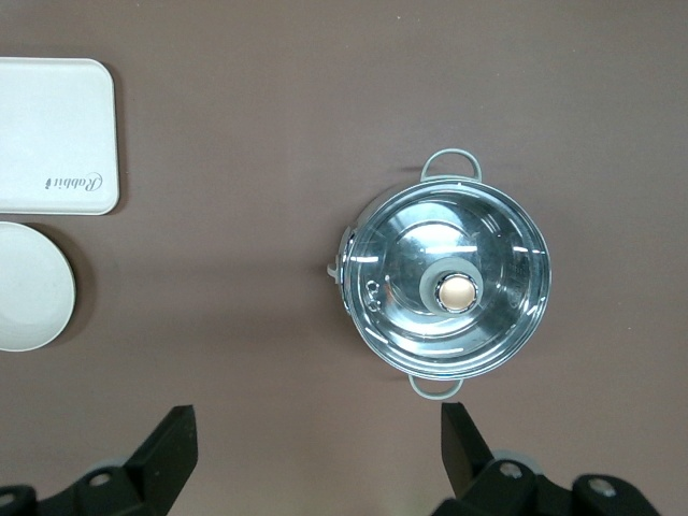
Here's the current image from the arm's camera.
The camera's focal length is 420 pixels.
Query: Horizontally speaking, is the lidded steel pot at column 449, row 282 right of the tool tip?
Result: Yes.
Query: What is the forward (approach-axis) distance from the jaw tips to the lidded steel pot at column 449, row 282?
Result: 10.8 inches.
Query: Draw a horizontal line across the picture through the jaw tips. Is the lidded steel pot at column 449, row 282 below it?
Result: No.
